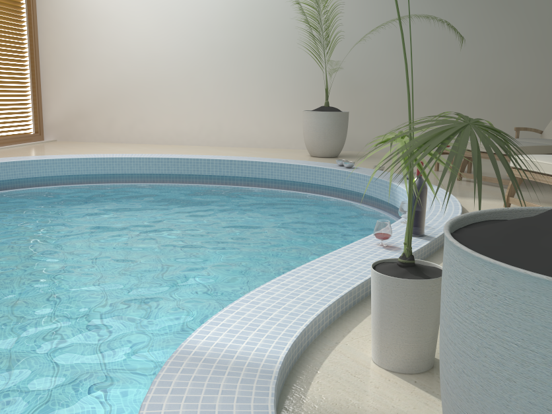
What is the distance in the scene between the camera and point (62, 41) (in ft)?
31.7

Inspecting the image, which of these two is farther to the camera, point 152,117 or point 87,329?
point 152,117

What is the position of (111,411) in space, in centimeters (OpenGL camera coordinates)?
(-59, -74, -212)

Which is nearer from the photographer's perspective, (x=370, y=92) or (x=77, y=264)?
(x=77, y=264)

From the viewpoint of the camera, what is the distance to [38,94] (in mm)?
9793

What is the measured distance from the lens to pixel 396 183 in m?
5.43

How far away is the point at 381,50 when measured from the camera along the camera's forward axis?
29.3 feet

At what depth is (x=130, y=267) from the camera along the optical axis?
384 centimetres

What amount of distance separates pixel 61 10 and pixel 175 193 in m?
4.83

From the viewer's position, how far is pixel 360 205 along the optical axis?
20.2 ft

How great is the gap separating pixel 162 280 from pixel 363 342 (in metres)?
1.78

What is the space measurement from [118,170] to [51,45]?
3799mm

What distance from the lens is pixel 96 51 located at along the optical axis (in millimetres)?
9593

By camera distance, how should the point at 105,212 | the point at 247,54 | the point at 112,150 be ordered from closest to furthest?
1. the point at 105,212
2. the point at 112,150
3. the point at 247,54

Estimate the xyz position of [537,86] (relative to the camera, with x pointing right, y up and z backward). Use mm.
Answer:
(3889, 1795, -8681)

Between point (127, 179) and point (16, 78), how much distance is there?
3722 mm

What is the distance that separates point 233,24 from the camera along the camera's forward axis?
9.19 m

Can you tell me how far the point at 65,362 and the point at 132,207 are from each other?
11.3ft

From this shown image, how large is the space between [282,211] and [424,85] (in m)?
4.30

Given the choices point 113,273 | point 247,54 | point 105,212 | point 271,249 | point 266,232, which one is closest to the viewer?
point 113,273

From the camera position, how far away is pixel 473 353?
0.94m

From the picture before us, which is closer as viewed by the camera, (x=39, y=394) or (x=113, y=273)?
(x=39, y=394)

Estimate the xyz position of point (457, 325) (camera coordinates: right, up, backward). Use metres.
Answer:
(0.31, -0.20, -0.99)
